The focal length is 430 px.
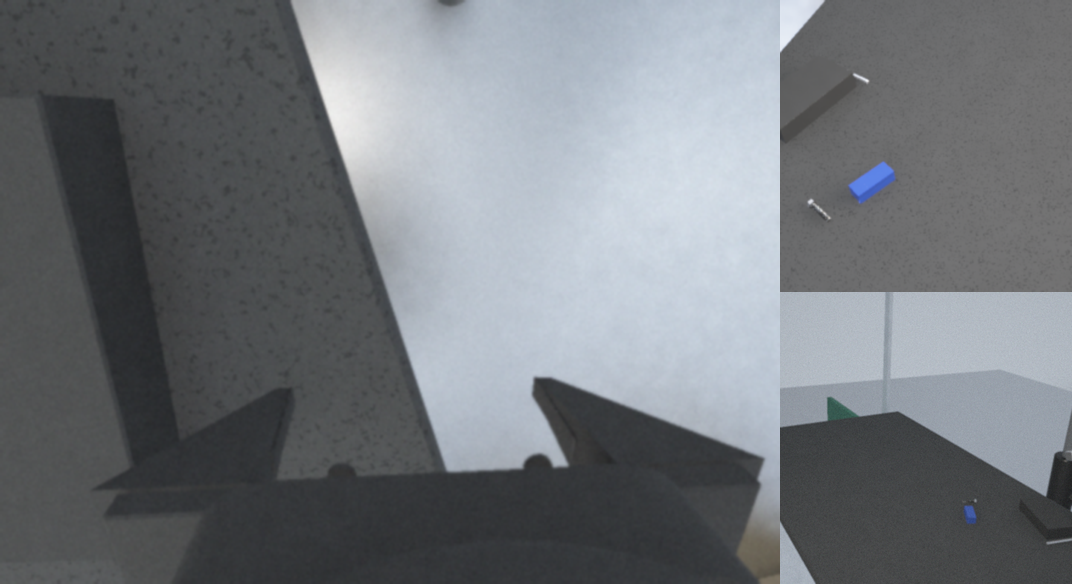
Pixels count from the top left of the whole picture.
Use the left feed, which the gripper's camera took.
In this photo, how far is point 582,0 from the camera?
0.878 metres

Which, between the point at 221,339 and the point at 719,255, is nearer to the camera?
the point at 221,339

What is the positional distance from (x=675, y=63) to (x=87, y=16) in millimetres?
1154

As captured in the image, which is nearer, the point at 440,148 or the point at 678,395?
the point at 440,148

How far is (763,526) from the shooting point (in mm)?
1505

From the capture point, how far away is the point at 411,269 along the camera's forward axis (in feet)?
3.535

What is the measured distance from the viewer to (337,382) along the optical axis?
15.1 centimetres

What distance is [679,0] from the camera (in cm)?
88.7

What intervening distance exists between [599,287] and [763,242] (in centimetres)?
42.2

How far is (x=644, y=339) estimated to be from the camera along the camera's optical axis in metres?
1.191

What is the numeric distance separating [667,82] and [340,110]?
0.715 meters

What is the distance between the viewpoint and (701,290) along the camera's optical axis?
1.141m

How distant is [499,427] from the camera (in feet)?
4.192

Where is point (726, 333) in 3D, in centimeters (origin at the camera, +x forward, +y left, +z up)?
(119.7, -92.7, -11.6)

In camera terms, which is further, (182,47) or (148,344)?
(148,344)

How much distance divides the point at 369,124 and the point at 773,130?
36.42 inches

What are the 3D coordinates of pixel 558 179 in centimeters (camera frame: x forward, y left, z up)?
(101.2, -39.3, 26.1)

